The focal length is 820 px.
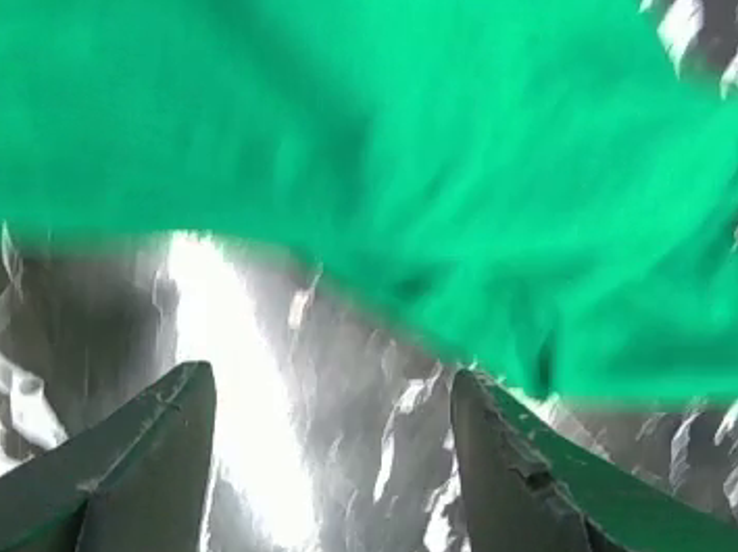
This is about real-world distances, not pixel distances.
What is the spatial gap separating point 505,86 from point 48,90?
0.503 ft

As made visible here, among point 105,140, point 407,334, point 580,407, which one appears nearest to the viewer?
point 105,140

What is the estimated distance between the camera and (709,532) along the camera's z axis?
81 millimetres

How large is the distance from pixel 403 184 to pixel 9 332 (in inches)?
5.43

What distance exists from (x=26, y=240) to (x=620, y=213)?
7.92 inches

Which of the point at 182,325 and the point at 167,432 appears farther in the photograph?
the point at 182,325

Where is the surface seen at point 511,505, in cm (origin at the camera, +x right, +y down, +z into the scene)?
(1.8, 2.8, 10.0)

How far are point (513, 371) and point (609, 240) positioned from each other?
2.46 inches

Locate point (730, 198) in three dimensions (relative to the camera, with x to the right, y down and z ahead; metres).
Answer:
(0.139, -0.030, 0.316)

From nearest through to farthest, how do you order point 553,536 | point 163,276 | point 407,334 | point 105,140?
point 553,536, point 105,140, point 163,276, point 407,334

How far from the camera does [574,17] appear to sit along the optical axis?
309 millimetres

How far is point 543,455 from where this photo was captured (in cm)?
10.1

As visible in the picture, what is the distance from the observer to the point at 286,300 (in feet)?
0.978

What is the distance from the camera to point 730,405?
1.260ft

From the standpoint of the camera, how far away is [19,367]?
264 millimetres

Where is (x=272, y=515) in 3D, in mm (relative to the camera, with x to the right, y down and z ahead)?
(-36, 89, 300)

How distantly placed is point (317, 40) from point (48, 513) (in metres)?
0.202

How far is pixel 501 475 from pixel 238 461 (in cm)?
20.3

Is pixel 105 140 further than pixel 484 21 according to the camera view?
No

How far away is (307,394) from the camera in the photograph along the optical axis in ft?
0.995

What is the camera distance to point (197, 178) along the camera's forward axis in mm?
267

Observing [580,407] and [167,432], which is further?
[580,407]

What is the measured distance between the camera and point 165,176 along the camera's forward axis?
26.6cm
